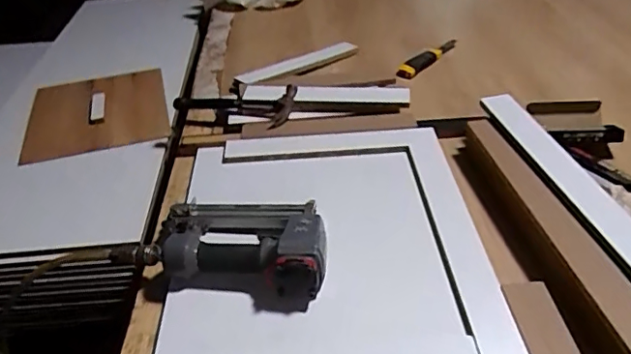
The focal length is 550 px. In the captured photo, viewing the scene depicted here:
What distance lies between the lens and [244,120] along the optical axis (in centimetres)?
99.0

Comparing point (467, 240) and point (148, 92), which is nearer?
point (467, 240)

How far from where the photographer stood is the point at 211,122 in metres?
1.03

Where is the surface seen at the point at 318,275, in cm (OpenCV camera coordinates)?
(0.4, 11.5, 64.3)

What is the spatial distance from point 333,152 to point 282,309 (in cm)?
32.7

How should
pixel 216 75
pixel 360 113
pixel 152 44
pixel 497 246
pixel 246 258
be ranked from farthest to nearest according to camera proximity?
pixel 152 44 → pixel 216 75 → pixel 360 113 → pixel 497 246 → pixel 246 258

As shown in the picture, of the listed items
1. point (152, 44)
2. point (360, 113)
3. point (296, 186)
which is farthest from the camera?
point (152, 44)

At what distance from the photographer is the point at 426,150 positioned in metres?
0.90

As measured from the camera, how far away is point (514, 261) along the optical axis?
28.25 inches

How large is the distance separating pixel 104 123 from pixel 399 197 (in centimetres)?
65.1

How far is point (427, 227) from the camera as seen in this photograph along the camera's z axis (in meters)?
0.78

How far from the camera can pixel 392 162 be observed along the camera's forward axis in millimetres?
891

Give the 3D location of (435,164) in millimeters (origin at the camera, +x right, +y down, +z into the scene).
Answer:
(190, -19, 871)

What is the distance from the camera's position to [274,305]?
25.86 inches

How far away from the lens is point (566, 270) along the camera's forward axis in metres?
0.62

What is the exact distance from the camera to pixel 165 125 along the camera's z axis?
115.2cm

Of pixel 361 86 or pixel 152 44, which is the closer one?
pixel 361 86

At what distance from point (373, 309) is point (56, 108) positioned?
0.89 metres

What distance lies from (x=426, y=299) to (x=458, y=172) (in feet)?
0.98

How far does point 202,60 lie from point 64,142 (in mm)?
355

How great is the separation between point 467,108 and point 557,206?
502 mm

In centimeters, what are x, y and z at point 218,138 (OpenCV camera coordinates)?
(-17.0, -6.7, 96.2)
